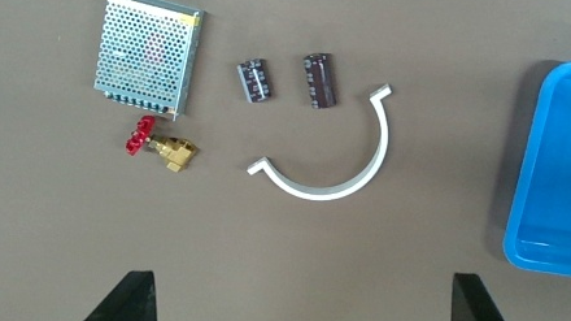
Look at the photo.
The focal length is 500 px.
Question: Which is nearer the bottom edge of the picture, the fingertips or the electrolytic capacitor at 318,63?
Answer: The fingertips.

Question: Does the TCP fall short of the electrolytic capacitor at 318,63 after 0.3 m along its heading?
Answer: Yes.

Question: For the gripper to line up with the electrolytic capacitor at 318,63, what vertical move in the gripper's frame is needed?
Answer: 0.080 m up.

